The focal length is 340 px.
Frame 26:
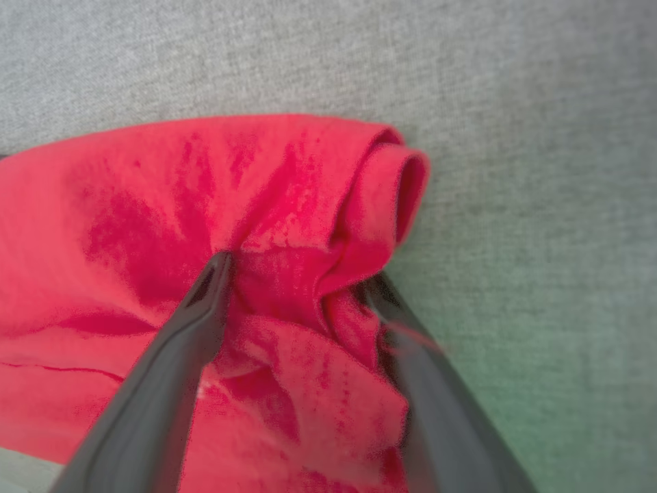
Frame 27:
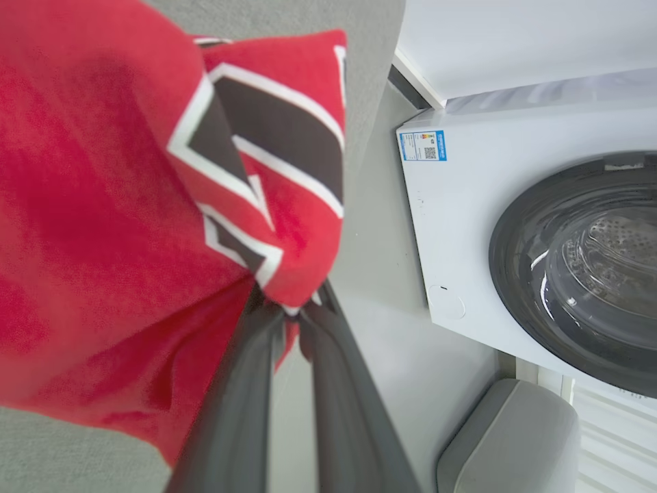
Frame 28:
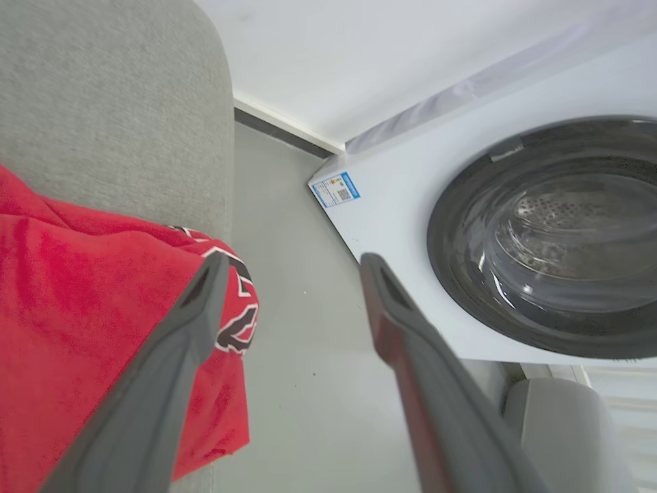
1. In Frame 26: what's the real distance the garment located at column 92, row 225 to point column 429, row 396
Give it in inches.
The garment located at column 92, row 225 and point column 429, row 396 sit about 4 in from each other.
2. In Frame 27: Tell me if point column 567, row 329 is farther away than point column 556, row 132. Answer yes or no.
Yes.
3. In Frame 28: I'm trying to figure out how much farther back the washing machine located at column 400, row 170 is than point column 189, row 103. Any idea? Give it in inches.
How much farther the washing machine located at column 400, row 170 is than point column 189, row 103 from the camera: 16 in.
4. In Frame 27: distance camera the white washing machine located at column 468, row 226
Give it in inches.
Along the camera's viewing axis, the white washing machine located at column 468, row 226 is 35 in out.
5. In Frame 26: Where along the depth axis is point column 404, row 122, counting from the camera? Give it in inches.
Seen from the camera, point column 404, row 122 lies at a depth of 3 in.
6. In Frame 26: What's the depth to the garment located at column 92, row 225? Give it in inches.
Measured from the camera, the garment located at column 92, row 225 is 4 in away.
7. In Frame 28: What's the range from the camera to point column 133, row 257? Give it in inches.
The estimated depth of point column 133, row 257 from the camera is 6 in.
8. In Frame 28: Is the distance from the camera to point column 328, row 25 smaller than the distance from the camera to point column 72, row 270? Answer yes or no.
No.
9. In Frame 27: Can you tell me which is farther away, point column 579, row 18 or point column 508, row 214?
Between point column 579, row 18 and point column 508, row 214, the greater distance from the camera belongs to point column 508, row 214.
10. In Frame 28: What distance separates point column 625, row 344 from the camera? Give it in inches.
The distance from the camera to point column 625, row 344 is 28 in.
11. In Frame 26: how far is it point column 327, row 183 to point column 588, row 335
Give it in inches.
The direct distance between point column 327, row 183 and point column 588, row 335 works out to 3 in.
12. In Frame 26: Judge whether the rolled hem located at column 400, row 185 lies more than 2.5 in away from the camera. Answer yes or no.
Yes.
